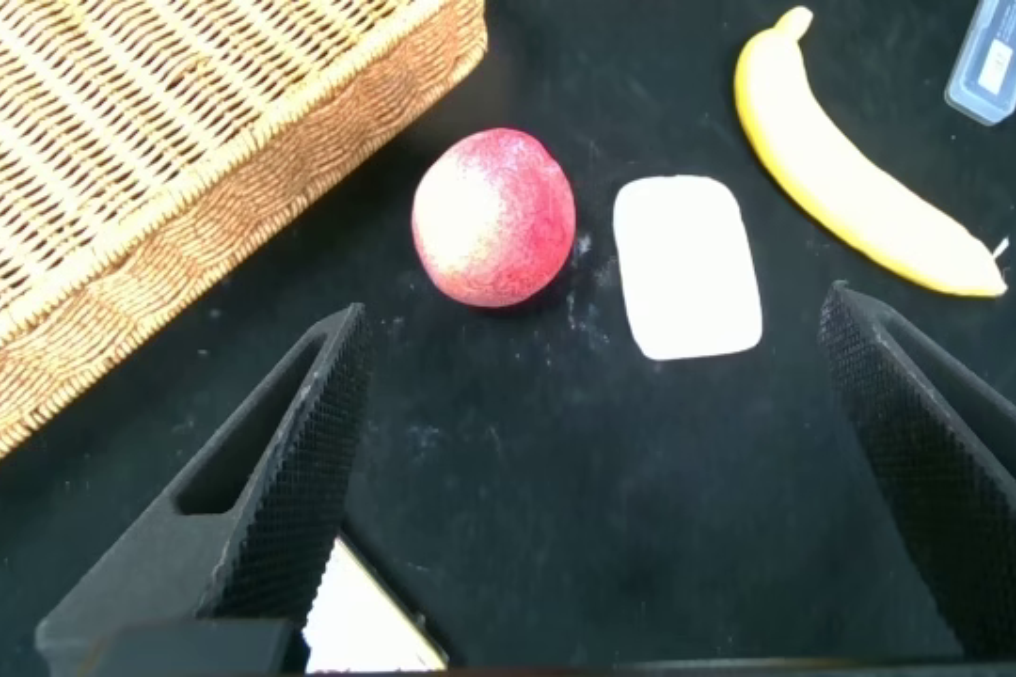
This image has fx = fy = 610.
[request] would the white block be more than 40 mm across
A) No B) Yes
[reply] B
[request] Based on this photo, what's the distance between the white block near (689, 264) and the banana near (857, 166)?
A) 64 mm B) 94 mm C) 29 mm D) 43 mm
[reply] B
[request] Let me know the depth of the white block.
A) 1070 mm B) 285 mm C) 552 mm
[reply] B
